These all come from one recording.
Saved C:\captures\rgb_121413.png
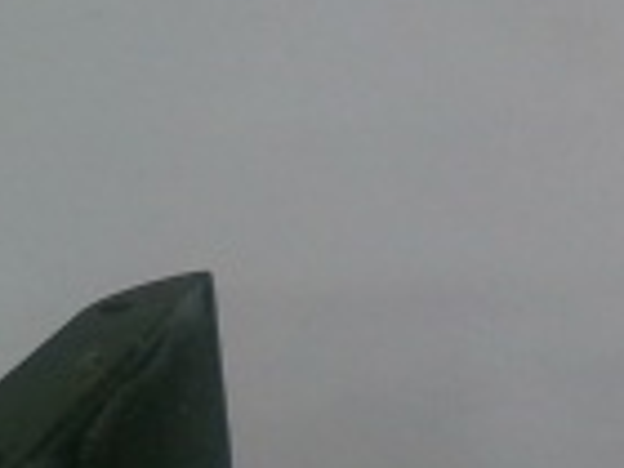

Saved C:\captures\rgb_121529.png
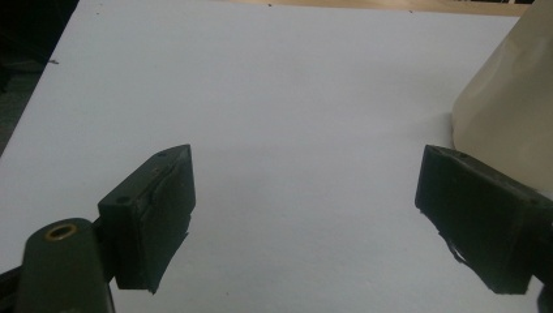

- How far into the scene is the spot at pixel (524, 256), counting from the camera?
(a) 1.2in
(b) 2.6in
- (b) 2.6in
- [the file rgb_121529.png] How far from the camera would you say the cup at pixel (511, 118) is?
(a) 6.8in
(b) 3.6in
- (a) 6.8in
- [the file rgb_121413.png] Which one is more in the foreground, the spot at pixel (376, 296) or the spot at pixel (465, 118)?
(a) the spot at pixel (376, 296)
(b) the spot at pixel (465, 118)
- (a) the spot at pixel (376, 296)
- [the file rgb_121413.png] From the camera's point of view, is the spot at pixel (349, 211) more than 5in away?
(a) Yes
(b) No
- (a) Yes
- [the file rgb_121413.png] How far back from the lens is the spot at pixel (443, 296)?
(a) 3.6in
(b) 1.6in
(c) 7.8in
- (c) 7.8in
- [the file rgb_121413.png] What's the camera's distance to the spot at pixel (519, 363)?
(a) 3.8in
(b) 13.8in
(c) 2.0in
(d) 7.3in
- (d) 7.3in
